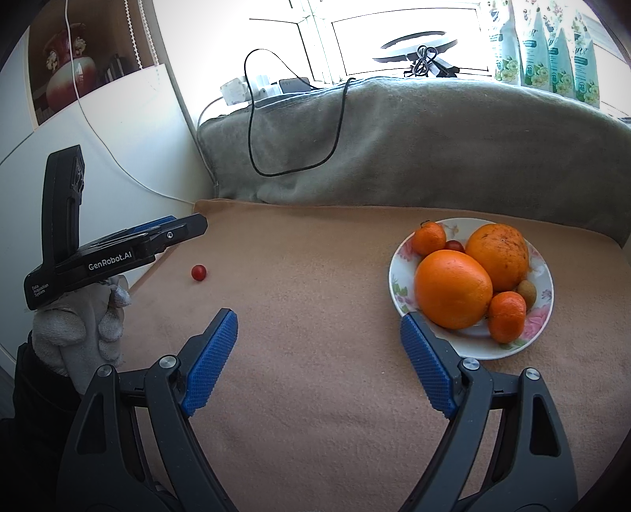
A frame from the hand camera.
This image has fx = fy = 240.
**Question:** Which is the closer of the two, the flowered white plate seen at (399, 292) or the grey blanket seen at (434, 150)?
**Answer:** The flowered white plate

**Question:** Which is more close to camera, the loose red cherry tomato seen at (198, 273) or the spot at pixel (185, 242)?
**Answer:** The loose red cherry tomato seen at (198, 273)

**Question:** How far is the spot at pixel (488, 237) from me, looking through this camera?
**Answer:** ~7.3 in

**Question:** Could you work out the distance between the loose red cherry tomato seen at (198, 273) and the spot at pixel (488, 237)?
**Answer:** ~15.0 in

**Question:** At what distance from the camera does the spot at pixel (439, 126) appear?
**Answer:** ~8.9 in

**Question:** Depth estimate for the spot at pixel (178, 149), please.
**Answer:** ~16.8 in

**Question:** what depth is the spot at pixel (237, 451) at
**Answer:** ~5.8 in

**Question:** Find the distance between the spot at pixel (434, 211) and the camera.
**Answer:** ~12.1 in

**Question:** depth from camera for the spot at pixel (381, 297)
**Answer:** ~9.7 in

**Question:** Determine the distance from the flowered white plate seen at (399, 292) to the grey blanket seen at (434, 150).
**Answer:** ~6.8 in

